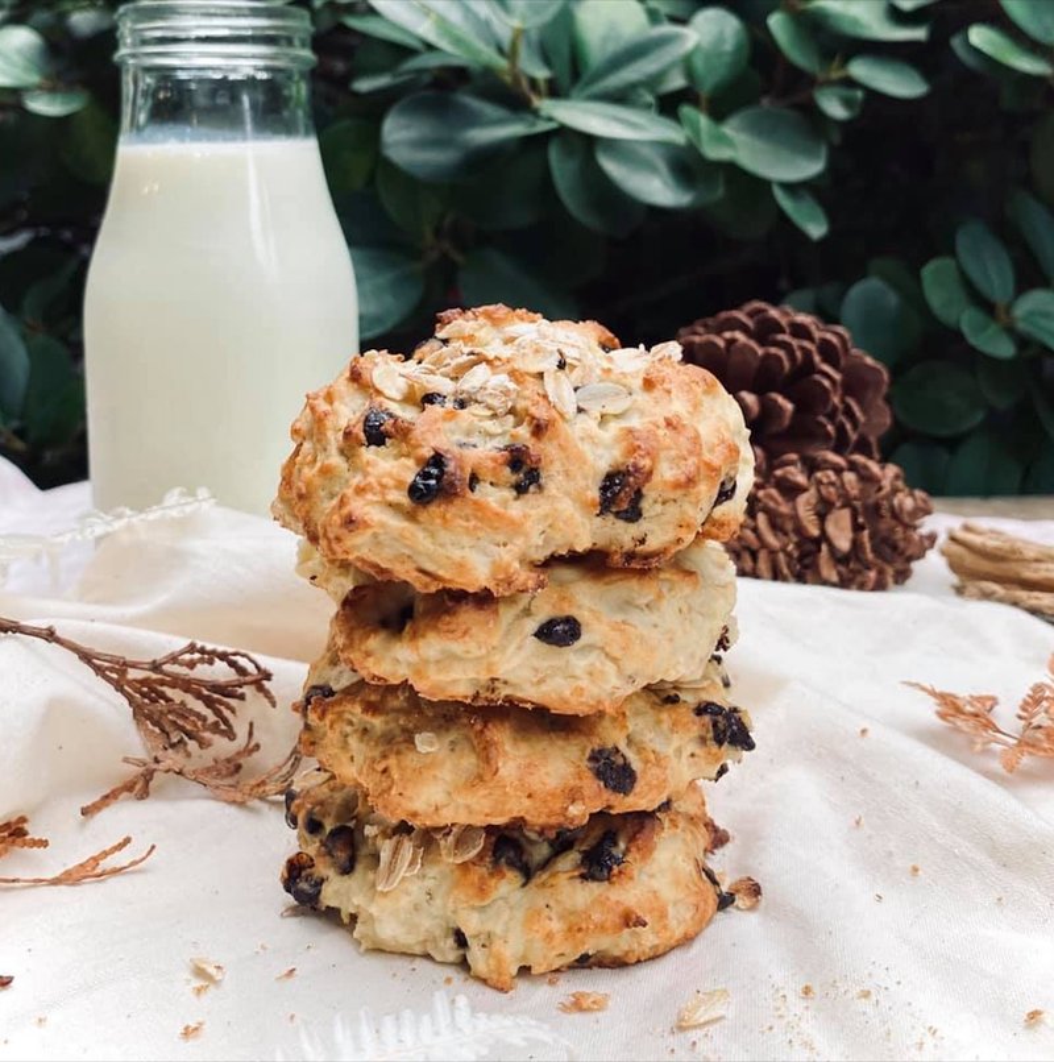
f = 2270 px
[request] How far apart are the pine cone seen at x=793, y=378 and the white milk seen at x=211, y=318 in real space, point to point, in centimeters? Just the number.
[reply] 16
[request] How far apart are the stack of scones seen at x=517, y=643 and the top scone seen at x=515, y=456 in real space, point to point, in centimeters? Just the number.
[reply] 3
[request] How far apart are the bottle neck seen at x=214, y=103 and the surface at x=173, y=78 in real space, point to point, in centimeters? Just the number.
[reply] 1
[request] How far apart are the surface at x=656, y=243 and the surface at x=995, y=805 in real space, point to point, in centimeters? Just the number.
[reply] 32
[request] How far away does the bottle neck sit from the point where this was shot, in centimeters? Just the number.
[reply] 56
